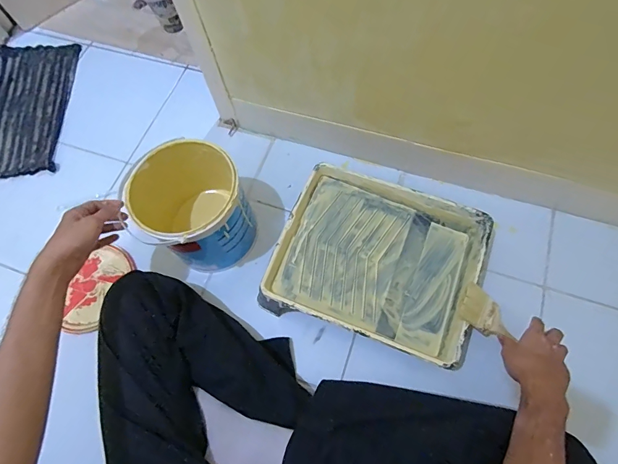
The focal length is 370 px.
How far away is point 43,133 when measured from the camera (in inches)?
34.63

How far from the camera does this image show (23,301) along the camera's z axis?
43.9 centimetres

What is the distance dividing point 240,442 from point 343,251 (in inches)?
13.67

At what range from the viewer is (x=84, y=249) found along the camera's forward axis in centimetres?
51.0

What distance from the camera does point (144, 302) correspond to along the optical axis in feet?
1.936

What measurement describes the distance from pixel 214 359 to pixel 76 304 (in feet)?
1.091

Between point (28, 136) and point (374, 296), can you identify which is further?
point (28, 136)

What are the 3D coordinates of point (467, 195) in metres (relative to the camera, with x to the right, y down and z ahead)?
(0.326, -0.076, 0.768)

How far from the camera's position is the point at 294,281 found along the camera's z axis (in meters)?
0.669

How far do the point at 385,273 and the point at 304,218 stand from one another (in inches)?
7.11

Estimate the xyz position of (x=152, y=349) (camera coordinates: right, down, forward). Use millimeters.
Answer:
(-241, 181, 576)

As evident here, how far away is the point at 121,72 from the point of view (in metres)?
0.934

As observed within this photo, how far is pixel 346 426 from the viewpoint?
0.571m

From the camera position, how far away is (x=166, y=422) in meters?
0.550

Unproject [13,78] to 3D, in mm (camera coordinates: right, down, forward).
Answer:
(-752, -389, 951)

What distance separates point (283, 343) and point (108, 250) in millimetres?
399

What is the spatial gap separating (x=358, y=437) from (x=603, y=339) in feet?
1.561

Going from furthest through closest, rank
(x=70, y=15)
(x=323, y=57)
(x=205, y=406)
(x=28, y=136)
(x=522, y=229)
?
(x=70, y=15) → (x=28, y=136) → (x=522, y=229) → (x=323, y=57) → (x=205, y=406)

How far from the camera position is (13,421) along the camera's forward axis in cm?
39.4

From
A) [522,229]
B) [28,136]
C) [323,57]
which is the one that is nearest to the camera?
[323,57]

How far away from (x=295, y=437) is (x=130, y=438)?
237 millimetres

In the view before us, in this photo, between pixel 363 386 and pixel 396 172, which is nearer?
pixel 363 386

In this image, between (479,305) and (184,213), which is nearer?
(479,305)
